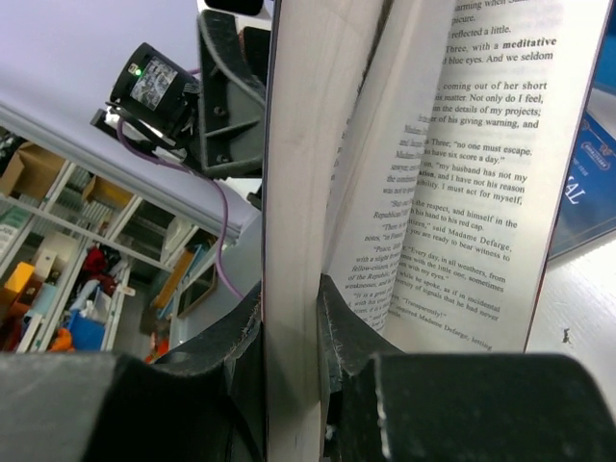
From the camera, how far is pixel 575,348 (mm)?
296 mm.
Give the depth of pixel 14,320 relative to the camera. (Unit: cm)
186.5 cm.
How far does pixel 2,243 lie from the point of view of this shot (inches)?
79.9 in.
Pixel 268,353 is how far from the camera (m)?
0.101 m.
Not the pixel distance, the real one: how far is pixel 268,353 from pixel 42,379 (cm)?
7.2 cm.
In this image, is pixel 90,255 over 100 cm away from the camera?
Yes.
